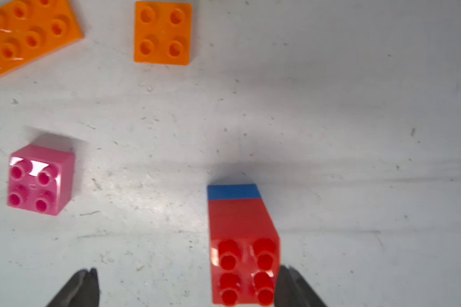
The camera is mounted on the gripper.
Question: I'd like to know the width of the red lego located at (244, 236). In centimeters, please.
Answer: roughly 3.1 centimeters

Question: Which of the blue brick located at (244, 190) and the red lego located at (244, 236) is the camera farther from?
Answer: the blue brick

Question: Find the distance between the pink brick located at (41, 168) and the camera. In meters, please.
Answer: roughly 0.174 meters

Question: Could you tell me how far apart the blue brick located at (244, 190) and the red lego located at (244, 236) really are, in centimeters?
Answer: roughly 4.8 centimeters

